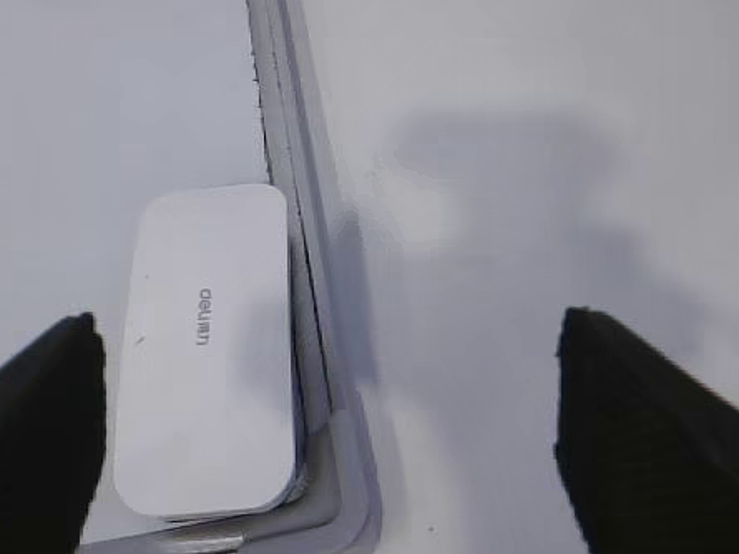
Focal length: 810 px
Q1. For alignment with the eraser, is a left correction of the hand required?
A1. Yes.

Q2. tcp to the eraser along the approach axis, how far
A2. Close to 14.3 cm.

